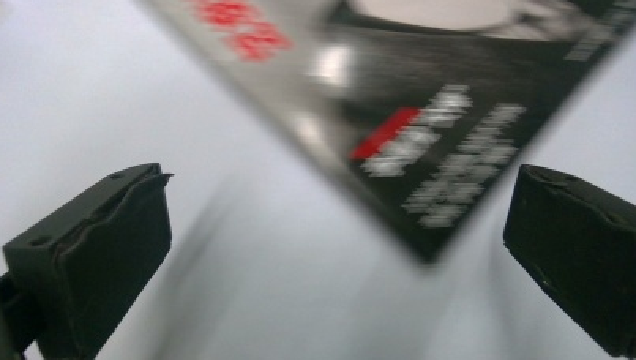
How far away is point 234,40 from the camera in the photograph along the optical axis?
138 mm

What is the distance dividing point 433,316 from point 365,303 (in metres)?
0.021

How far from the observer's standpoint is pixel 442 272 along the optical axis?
0.357ft

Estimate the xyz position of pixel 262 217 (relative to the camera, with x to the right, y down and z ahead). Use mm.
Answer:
(-18, 12, 112)

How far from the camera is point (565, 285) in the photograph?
7.3 cm

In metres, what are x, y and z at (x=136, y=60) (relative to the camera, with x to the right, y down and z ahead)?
(-0.071, -0.047, 0.133)

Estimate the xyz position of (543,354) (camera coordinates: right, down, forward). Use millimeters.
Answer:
(67, 52, 101)

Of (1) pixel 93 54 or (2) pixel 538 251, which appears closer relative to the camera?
(2) pixel 538 251

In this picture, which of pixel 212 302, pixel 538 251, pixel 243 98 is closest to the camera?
pixel 538 251

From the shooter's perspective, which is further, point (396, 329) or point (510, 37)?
point (510, 37)

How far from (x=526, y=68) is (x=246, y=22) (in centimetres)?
11.7

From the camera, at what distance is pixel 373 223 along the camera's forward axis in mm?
114

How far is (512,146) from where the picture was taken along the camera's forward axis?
4.98 inches

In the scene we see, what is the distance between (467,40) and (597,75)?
0.178 ft

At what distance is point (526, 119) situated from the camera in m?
0.131

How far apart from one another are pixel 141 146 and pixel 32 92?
4.9cm

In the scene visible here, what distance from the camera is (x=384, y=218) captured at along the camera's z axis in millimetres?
114

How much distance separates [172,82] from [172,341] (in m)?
0.091

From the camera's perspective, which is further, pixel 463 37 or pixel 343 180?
pixel 463 37

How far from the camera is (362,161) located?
12.1cm

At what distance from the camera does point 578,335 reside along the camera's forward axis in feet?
0.341

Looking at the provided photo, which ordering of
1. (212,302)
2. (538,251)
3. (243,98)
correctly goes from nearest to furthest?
(538,251) < (212,302) < (243,98)

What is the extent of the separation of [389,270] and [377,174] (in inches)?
1.29
